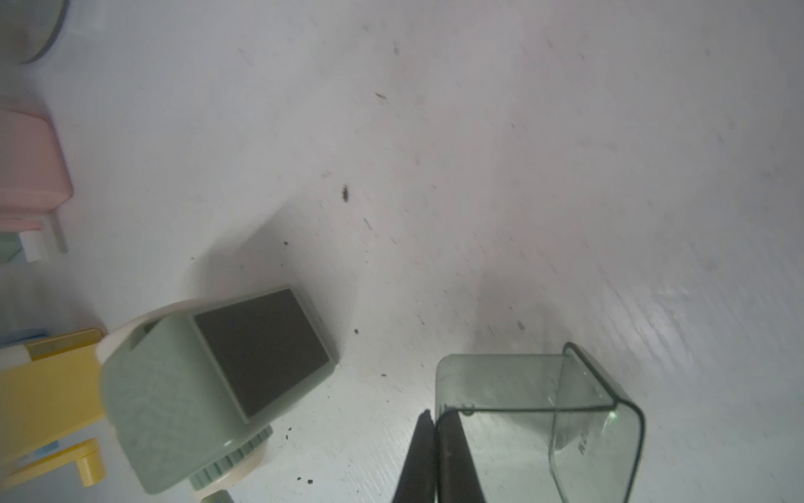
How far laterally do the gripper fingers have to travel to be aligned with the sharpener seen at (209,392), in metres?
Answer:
It's 0.076 metres left.
